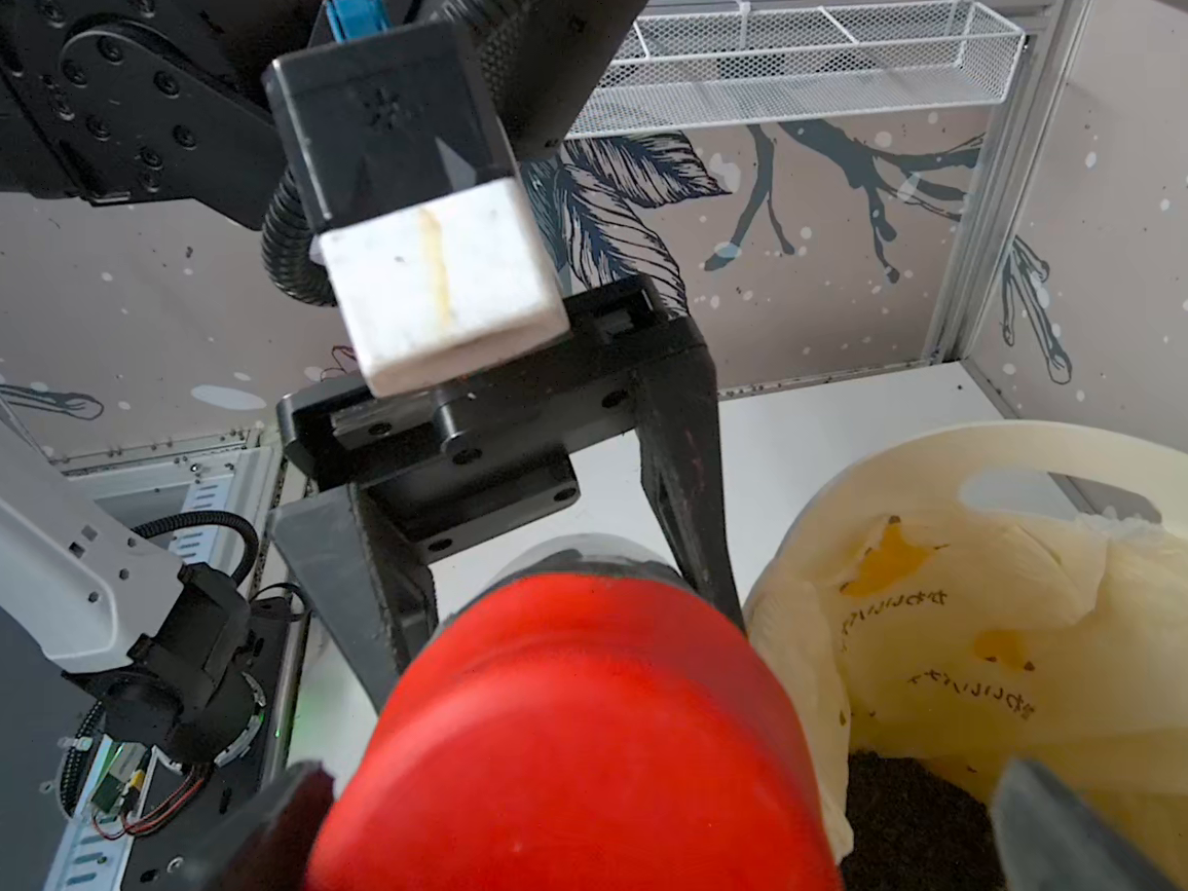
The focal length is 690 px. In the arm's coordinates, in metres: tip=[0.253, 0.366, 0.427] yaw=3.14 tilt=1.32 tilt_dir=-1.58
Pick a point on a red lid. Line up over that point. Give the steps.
Red lid: at (574, 859)
Spot straight below the gripper: (662, 795)
Offset right in the image ~ -0.010 m
Offset up in the image ~ -0.013 m
Image right, in the arm's axes = (cos(yaw), sin(yaw)) = (cos(3.14), sin(3.14)) = (-1.000, 0.002)
Image up, in the arm's axes = (-sin(yaw), cos(yaw)) = (-0.002, -1.000)
Move = offset right * image right + offset up * image up = -0.010 * (-1.000, 0.002) + (-0.013) * (-0.002, -1.000) = (0.010, 0.013) m
New position = tip + move = (0.253, 0.366) + (0.010, 0.013) = (0.263, 0.379) m
Distance to move = sqrt(0.010**2 + 0.013**2) = 0.016 m
Lined up already (within 0.02 m)? 0.016 < 0.02, so yes
